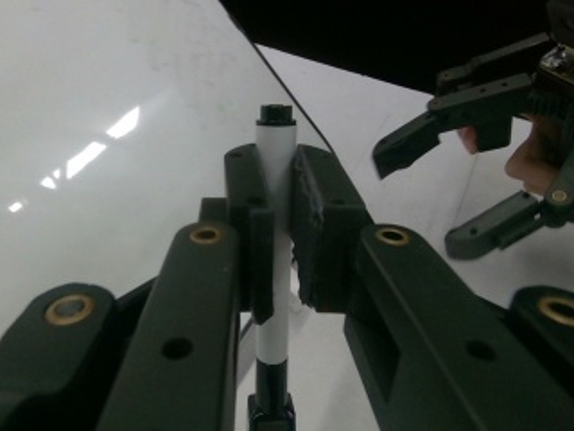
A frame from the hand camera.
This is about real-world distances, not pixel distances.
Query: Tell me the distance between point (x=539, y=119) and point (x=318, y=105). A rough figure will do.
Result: I get 24 cm.
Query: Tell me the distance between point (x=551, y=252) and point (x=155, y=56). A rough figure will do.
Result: I get 33 cm.
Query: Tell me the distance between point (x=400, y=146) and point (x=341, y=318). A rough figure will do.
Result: I get 12 cm.
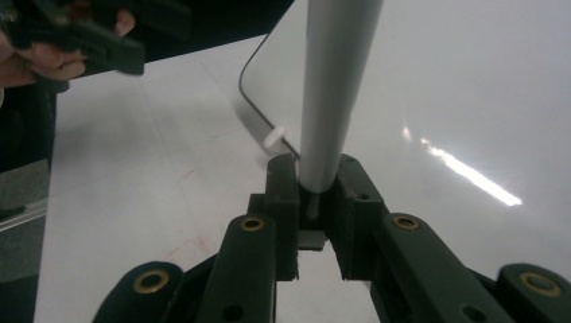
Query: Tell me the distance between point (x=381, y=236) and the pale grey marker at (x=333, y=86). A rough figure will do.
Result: I get 4 cm.
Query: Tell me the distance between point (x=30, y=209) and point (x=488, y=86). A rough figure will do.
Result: I get 160 cm.
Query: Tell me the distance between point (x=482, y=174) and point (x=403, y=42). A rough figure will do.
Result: I get 11 cm.
